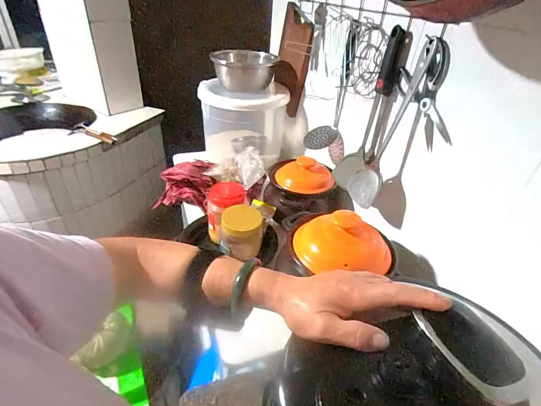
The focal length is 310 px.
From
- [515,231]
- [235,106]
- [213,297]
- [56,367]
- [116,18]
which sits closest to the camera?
[56,367]

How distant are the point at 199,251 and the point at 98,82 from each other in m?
2.305

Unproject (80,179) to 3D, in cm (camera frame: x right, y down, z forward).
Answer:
(-88.9, -11.0, 146.5)

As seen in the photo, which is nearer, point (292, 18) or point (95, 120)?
point (292, 18)

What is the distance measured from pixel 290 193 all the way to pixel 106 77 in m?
1.611

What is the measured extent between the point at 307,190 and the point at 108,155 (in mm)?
1191

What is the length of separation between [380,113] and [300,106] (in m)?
0.449

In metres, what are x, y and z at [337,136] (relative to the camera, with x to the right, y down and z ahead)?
(0.192, -0.192, 0.902)

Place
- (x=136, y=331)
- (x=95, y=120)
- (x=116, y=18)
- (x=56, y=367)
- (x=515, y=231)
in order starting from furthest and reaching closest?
(x=95, y=120) → (x=116, y=18) → (x=136, y=331) → (x=515, y=231) → (x=56, y=367)

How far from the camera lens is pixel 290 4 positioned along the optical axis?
3.705 ft

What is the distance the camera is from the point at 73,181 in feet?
4.740

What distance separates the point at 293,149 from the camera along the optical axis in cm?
130.5

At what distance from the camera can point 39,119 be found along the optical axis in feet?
5.870

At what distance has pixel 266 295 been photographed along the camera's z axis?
31.5cm

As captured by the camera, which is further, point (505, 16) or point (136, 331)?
point (136, 331)

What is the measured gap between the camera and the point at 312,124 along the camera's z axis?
1164 millimetres

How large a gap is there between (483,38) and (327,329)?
1.842 feet

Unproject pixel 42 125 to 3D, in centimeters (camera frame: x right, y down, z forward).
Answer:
(-130.0, -44.3, 179.2)

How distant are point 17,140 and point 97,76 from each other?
668 millimetres

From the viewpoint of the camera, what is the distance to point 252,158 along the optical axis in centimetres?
102.9

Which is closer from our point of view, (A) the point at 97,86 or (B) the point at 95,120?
(B) the point at 95,120

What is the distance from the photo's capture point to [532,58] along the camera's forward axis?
526 mm

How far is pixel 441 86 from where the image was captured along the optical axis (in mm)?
586
